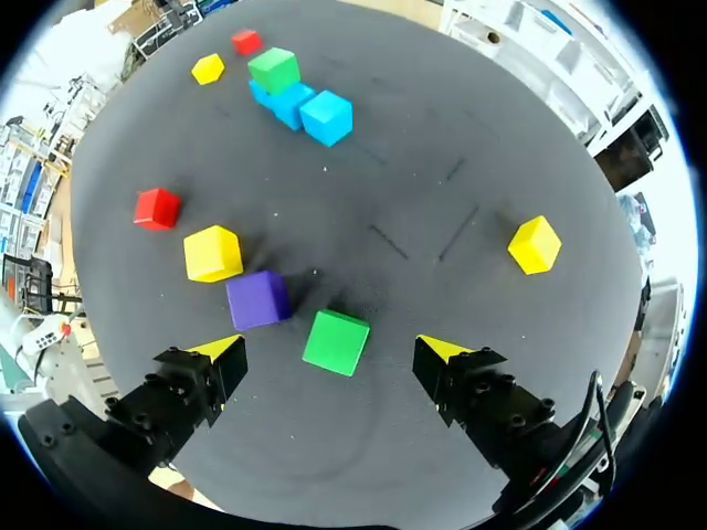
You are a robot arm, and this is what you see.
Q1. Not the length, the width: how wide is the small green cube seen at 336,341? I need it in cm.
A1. Something like 2.9 cm.

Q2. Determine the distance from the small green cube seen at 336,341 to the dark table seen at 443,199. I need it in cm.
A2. ~12.5 cm

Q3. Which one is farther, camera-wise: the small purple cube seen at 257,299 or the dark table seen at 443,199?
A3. The dark table.

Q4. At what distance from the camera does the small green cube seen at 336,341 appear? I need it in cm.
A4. Around 11.8 cm.

